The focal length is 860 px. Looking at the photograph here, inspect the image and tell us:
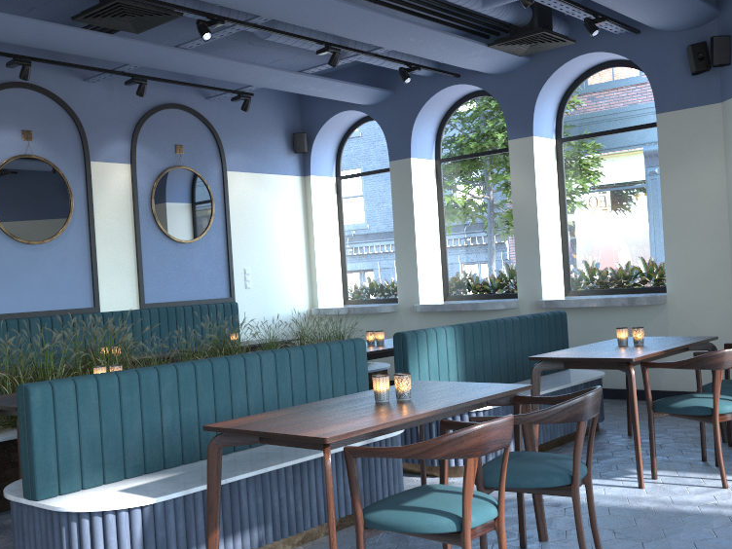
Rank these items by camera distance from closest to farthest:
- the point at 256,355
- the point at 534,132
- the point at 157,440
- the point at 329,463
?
the point at 329,463 < the point at 157,440 < the point at 256,355 < the point at 534,132

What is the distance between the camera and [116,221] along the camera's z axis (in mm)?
8923

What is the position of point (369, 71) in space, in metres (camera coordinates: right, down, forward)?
(0.04, -2.41, 10.30)

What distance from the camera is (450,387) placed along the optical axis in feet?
13.8

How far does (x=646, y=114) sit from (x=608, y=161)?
1.94 ft

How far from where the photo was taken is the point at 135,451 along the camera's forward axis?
4.02 meters

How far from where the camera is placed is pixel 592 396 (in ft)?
11.6

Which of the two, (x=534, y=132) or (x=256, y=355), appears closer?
(x=256, y=355)

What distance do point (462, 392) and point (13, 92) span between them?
6.05m

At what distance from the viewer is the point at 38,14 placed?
7859 millimetres

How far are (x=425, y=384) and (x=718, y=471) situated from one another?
85.2 inches

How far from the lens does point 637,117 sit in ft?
28.5

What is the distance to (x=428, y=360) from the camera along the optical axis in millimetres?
5788

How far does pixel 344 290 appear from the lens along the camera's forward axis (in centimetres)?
1133

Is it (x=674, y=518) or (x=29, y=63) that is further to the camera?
(x=29, y=63)

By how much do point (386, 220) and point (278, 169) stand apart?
1.48m

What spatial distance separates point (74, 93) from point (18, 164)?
0.99 metres

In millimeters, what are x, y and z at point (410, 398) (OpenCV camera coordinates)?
(199, 557, 3867)

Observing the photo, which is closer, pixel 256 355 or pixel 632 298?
pixel 256 355

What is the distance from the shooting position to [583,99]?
907cm

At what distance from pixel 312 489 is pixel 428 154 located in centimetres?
646

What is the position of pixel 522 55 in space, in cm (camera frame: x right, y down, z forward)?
(155, -217, 861)

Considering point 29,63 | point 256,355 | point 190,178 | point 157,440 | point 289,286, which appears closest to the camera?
point 157,440
